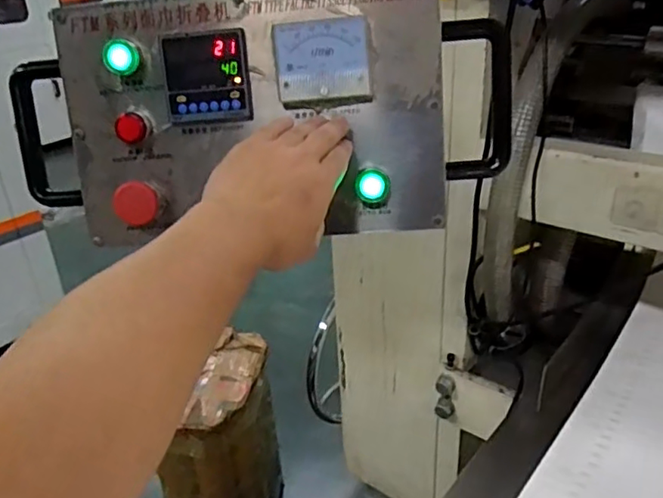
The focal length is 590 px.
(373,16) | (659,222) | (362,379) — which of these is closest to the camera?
(373,16)

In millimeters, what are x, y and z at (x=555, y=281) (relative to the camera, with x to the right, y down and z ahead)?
(416, 61, 1089)

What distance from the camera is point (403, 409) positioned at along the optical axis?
4.120 ft

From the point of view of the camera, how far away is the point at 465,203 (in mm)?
970

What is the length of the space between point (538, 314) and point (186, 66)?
0.88 m

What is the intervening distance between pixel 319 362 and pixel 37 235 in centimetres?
135.6

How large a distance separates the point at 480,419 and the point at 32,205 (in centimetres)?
181.9

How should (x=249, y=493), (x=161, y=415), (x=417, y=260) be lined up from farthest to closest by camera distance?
1. (x=249, y=493)
2. (x=417, y=260)
3. (x=161, y=415)

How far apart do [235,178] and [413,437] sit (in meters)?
1.02

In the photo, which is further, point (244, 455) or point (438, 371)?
point (244, 455)

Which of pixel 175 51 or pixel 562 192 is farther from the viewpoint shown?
pixel 562 192

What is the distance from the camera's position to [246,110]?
0.51 meters

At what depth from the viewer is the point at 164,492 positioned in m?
1.45

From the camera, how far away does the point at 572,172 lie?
0.82 metres

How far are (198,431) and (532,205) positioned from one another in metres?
0.84

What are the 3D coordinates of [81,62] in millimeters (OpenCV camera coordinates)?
(-222, -165, 518)

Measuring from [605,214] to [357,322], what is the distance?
574mm

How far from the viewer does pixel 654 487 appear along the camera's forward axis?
29.80 inches

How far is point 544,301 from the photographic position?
1.10m

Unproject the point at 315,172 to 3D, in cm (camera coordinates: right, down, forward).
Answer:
(-1.1, -5.5, 41.5)

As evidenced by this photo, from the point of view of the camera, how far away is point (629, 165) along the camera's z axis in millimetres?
781

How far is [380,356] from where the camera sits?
1.24 meters
